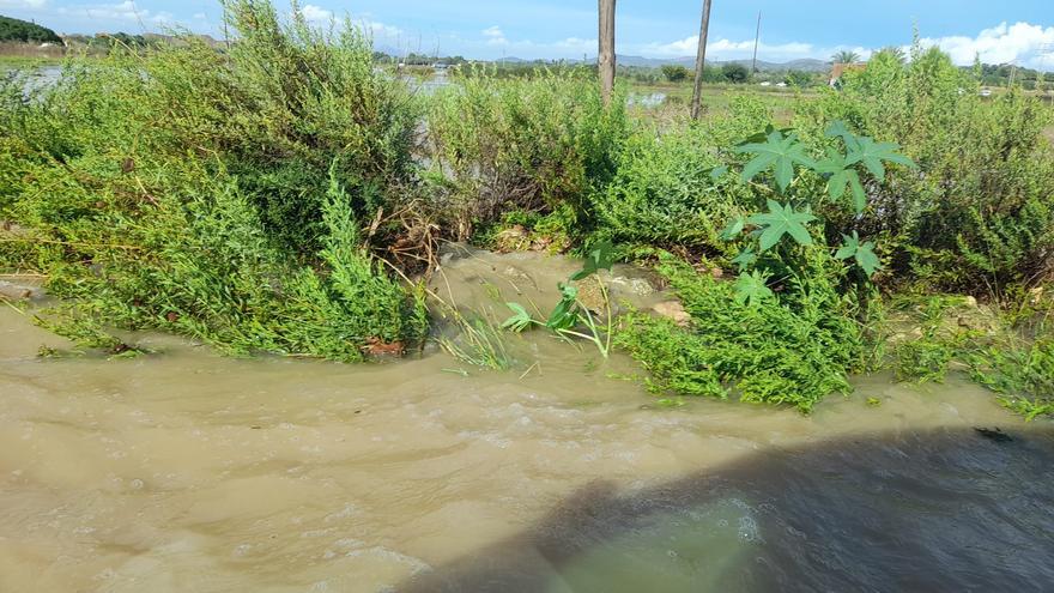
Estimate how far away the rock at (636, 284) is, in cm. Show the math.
Endpoints: (612, 283), (655, 288)
True span ≈ 32.9 cm
Span in the image = √((655 - 612)² + (288 - 283)²) = 43 px
Focal length ≈ 640 px
Distance from the camera = focal length × true span / span in the image = 640 × 32.9 / 43 = 489.7 cm
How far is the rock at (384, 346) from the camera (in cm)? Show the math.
Endpoints: (363, 346), (405, 351)
True span ≈ 26.1 cm
Span in the image = √((405 - 363)² + (351 - 346)²) = 42 px
Distance from the camera = focal length × true span / span in the image = 640 × 26.1 / 42 = 397.7 cm
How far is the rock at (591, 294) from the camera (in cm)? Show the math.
Endpoints: (591, 277), (591, 310)
True span ≈ 24.7 cm
Span in the image = 310 - 277 = 33 px
Distance from the camera = focal length × true span / span in the image = 640 × 24.7 / 33 = 479.0 cm
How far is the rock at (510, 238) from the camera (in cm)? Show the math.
Endpoints: (495, 239), (529, 239)
True span ≈ 29.8 cm
Span in the image = 529 - 495 = 34 px
Distance from the camera = focal length × true span / span in the image = 640 × 29.8 / 34 = 560.9 cm
